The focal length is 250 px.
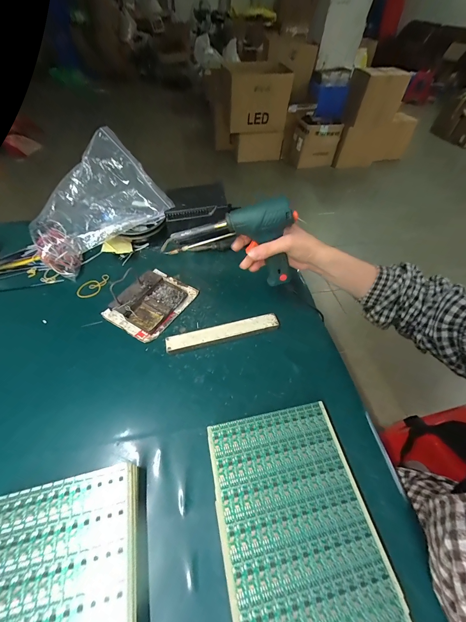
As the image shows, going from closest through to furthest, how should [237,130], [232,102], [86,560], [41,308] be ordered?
[86,560]
[41,308]
[232,102]
[237,130]

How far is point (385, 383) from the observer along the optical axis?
1100mm

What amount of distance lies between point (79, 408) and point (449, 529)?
0.46m

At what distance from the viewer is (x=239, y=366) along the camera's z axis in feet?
1.39

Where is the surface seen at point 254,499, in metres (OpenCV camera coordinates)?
(0.025, 0.220, 0.297)

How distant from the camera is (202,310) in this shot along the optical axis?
0.50 metres

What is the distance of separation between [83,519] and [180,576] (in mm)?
122

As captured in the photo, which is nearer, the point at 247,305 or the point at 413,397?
the point at 247,305

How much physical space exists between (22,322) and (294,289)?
51.0cm

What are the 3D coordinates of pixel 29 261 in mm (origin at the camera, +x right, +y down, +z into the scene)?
(-436, -105, 542)

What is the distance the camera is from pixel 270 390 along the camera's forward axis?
1.320 feet

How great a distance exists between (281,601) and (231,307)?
391mm

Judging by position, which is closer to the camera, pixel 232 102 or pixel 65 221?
pixel 65 221

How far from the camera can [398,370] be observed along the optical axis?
1.05 metres

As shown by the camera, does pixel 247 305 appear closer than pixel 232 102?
Yes

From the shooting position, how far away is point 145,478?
32.4cm

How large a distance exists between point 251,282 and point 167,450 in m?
0.33

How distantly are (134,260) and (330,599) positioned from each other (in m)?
0.60

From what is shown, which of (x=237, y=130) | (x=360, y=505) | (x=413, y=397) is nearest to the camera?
(x=360, y=505)

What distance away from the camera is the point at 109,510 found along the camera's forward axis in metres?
0.29

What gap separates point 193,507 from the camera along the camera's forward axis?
1.021 feet

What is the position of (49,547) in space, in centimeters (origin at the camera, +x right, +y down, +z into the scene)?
(-19.3, 24.8, 26.6)

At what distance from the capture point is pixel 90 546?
26.9 cm
